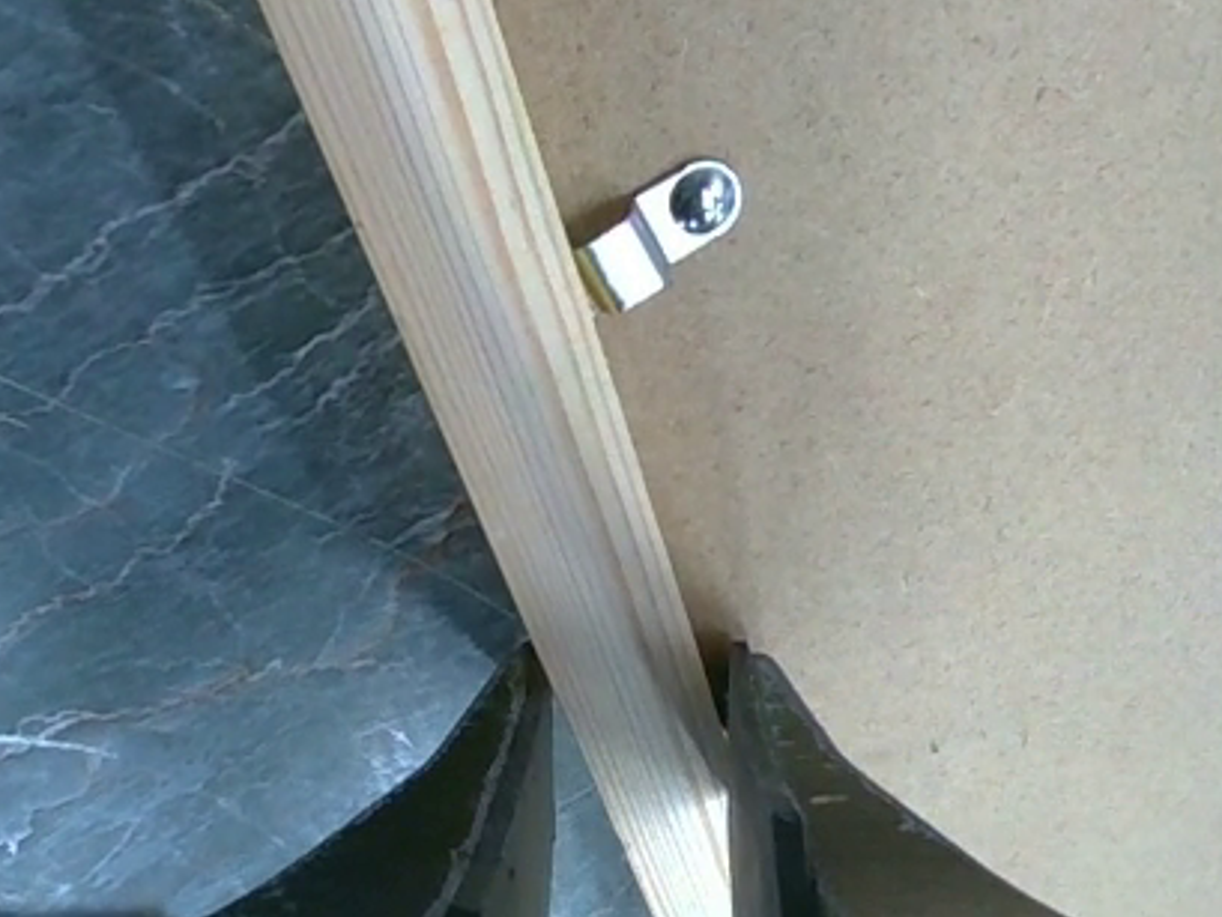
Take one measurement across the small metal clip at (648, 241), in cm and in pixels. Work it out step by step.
Physical size ≈ 1.8 cm
Endpoints: (591, 292), (730, 170)
Apparent size = √((730 - 591)² + (292 - 170)²) = 185 px
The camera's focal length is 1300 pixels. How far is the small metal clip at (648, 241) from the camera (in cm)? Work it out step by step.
Depth = focal length × physical size / apparent size = 1300 × 1.8 / 185 = 12.6 cm
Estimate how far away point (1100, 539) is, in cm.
17.5
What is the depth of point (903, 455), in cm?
15.4
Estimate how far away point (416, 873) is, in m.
0.085
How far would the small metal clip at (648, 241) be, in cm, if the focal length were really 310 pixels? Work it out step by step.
Depth = focal length × physical size / apparent size = 310 × 1.8 / 185 = 3.0 cm
